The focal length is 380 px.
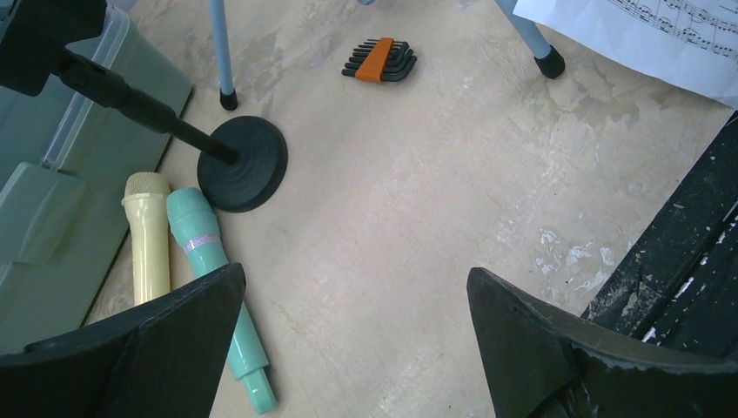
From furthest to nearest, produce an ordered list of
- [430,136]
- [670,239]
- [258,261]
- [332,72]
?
[332,72] → [258,261] → [430,136] → [670,239]

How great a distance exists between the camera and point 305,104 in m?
0.413

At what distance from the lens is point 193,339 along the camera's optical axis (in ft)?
0.346

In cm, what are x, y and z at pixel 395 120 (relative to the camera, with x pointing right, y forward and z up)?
(2.2, 37.4, 9.0)

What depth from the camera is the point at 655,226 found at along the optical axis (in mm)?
287

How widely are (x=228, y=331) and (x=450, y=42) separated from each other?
347 mm

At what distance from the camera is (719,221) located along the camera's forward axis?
0.274m

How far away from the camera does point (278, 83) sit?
432mm

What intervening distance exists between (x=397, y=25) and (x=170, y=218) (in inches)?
12.30

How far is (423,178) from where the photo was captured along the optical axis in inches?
13.83

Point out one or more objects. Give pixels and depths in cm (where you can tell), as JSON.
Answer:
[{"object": "round-base mic holder", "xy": [244, 162], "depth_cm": 39.8}, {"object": "teal microphone", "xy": [207, 266]}, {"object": "tan microphone", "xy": [149, 236], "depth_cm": 39.6}]

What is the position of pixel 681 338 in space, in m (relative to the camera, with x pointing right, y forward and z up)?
(0.217, 0.261, -0.090)

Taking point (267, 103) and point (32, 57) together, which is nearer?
point (32, 57)

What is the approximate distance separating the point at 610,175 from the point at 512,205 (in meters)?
0.080

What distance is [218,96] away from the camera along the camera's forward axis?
45.8 centimetres

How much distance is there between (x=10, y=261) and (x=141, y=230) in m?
0.104

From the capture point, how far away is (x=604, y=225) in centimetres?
29.6

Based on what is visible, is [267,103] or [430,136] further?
[267,103]
